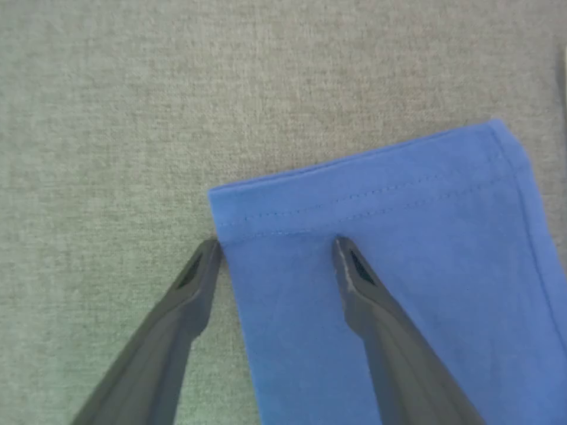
The point at (457, 44) sits 0.125 m from the camera.
Measured from the camera, the point at (475, 30) is 0.126 m away.
The distance from the point at (55, 129) to the point at (325, 87) is 0.115 m.
The straight-line distance between the point at (494, 70) and the point at (62, 87) is 0.189 m.
The estimated depth of the point at (494, 70) from the camera is 0.125 m.
The point at (55, 129) has a depth from the camera of 0.119 m.
The camera's distance to the point at (62, 87) comes out to 0.119 m.
